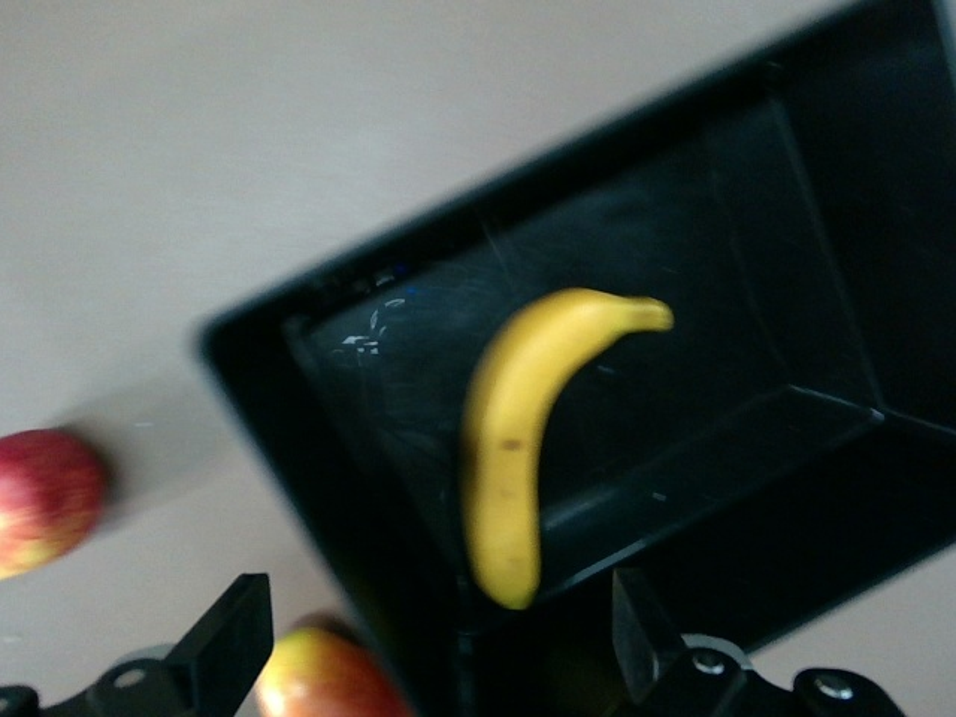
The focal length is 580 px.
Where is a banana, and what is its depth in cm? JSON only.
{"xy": [559, 332], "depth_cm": 29.5}
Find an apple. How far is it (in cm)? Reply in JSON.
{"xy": [51, 474], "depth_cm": 25.8}
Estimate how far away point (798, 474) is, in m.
0.36
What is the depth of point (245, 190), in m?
0.30
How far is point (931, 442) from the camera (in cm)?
33.5
